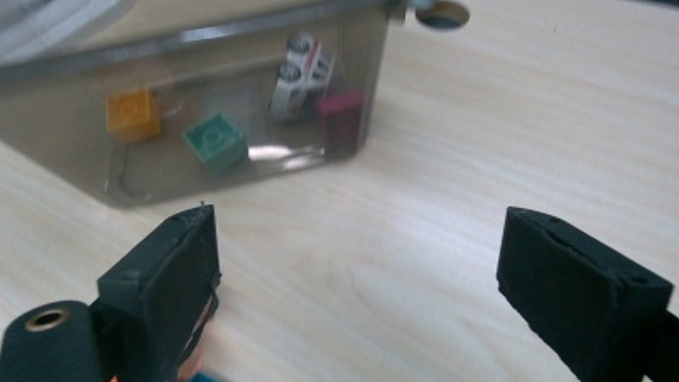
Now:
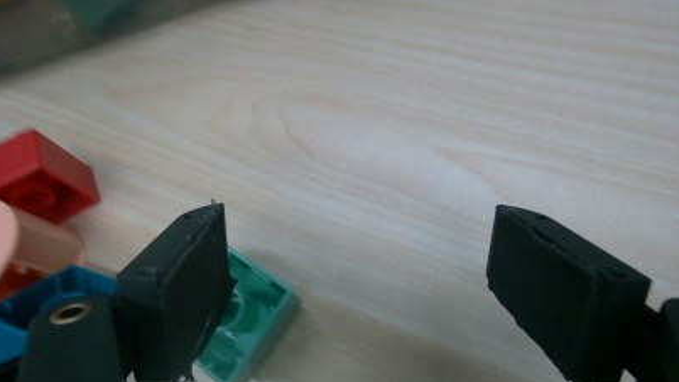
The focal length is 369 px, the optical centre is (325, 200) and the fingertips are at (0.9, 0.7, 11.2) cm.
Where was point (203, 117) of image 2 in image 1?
[292, 262]
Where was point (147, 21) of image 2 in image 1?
[256, 173]
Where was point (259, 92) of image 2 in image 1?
[333, 248]
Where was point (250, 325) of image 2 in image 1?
out of view
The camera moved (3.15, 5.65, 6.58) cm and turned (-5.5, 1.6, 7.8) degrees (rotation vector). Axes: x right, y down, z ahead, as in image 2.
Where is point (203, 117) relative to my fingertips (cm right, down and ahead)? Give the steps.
Same point in image 1: (292, 262)
Lens distortion: small
Without the rotation = (292, 262) rotated by (5.5, -1.6, -7.8) degrees = (288, 231)
Disparity in y = 231 - 117 = 114 px
Pixels from centre = 231 - 200 = 31 px
Depth = (focal length × move down - pixels from centre × move ahead) / disparity = (369 × 5.65 - 31 × 6.58) / 114 = (2084.85 - 203.98) / 114 = 1880.87 / 114 = 16.5 cm
Right of the camera = (x - centre x) × depth / focal length = (203 - 325) × 16.5 / 369 = -5.5 cm
Down from the camera = (y - centre y) × depth / focal length = (117 - 200) × 16.5 / 369 = -3.7 cm
Offset = (right, down, depth) - fingertips = (-5.5, -3.7, 16.5) - (0.9, 0.7, 11.2) = (-6.4, -4.4, 5.3) cm
Between the fingers? no
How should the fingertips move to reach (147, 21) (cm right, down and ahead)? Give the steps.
Same point in image 1: (256, 173)
Lens distortion: small
Without the rotation = (256, 173) rotated by (5.5, -1.6, -7.8) degrees = (239, 147)
Disparity in y = 147 - 21 = 126 px
Pixels from centre = 147 - 200 = -53 px
Depth = (focal length × move down - pixels from centre × move ahead) / disparity = (369 × 5.65 - (-53) × 6.58) / 126 = (2084.85 - (-348.74)) / 126 = 2433.59 / 126 = 19.3 cm
Right of the camera ≈ -9.4 cm
Down from the camera ≈ -9.5 cm
Offset = (right, down, depth) - fingertips = (-9.4, -9.5, 19.3) - (0.9, 0.7, 11.2) = (-10.3, -10.2, 8.1) cm
Between the fingers? no
